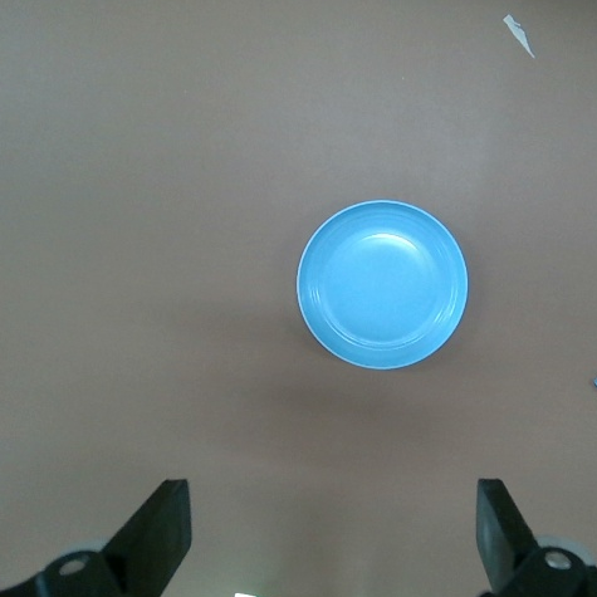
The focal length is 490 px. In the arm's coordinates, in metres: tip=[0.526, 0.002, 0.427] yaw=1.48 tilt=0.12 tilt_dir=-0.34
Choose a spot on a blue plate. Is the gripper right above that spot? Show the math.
Blue plate: pixel (382, 275)
Where the gripper would land: (367, 286)
Gap right in the image ≈ 0.017 m
Gap up in the image ≈ 0.012 m
Image right, in the arm's axes = (cos(yaw), sin(yaw)) = (cos(1.48), sin(1.48)) = (0.091, 0.996)
Image up, in the arm's axes = (-sin(yaw), cos(yaw)) = (-0.996, 0.091)
Move = gap right × image right + gap up × image up = 0.017 × (0.091, 0.996) + 0.012 × (-0.996, 0.091) = (-0.010, 0.018) m
Goal = tip + move = (0.526, 0.002) + (-0.010, 0.018) = (0.516, 0.020) m
Distance to move = √((-0.010)² + 0.018²) = 0.021 m
Lined up (within 0.02 m)? 0.021 ≥ 0.02, so no
